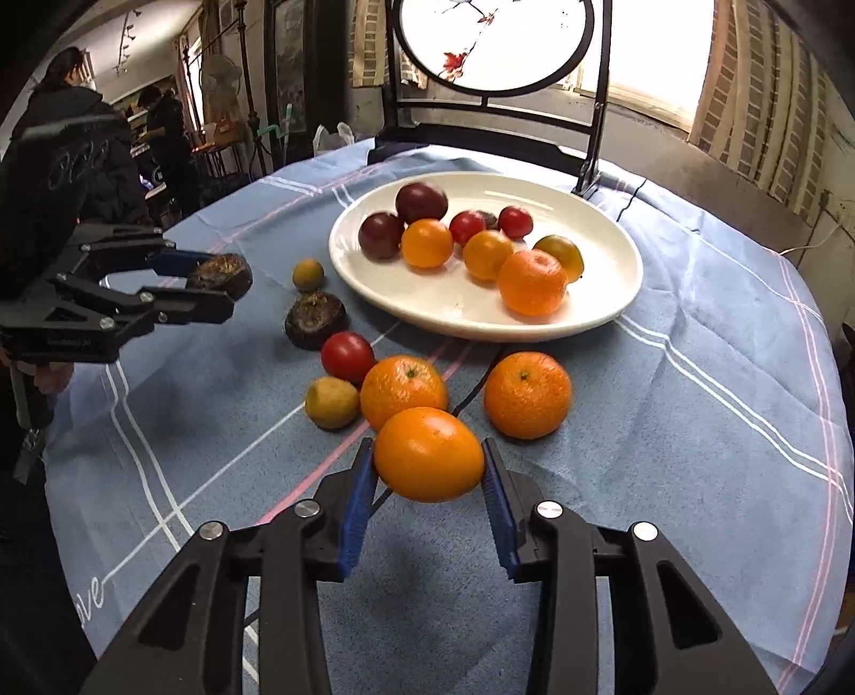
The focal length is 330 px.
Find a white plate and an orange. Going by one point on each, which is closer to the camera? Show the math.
White plate: pixel (443, 302), depth ≈ 22.3 cm
Orange: pixel (428, 457), depth ≈ 10.1 cm
Comparison: 10.1 < 22.3
Answer: orange
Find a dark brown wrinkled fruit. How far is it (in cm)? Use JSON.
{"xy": [227, 273], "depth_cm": 14.4}
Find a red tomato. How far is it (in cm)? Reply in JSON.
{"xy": [514, 221], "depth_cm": 25.9}
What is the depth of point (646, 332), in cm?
21.0
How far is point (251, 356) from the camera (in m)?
0.20
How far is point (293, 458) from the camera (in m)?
0.16
